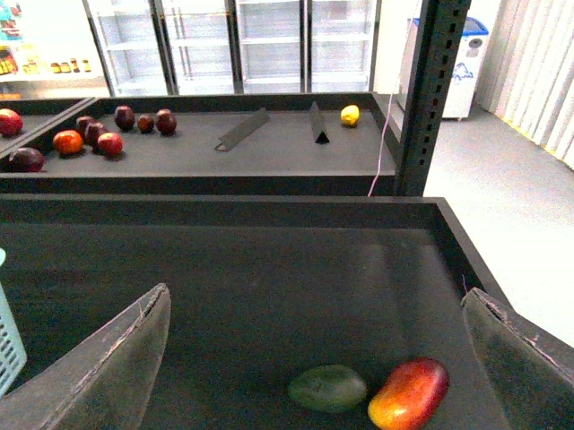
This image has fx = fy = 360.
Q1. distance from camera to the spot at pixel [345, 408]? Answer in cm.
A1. 44.0cm

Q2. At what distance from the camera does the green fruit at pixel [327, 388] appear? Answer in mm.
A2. 441mm

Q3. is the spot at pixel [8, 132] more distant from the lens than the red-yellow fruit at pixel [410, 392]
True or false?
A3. True

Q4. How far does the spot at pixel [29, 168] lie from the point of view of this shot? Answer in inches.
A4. 40.9in

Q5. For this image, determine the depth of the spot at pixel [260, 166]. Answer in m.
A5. 1.075m

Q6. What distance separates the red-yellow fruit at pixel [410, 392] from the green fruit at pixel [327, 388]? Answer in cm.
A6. 9.9cm

